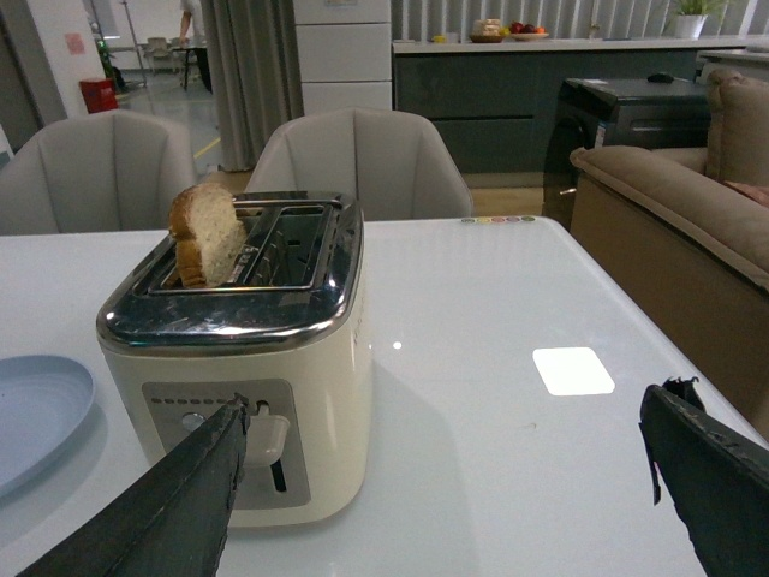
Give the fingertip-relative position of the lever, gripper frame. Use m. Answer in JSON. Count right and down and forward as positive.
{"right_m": -0.073, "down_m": 0.124, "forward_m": 0.109}
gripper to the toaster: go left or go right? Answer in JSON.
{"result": "left"}
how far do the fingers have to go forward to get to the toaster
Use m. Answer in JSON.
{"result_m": 0.127}
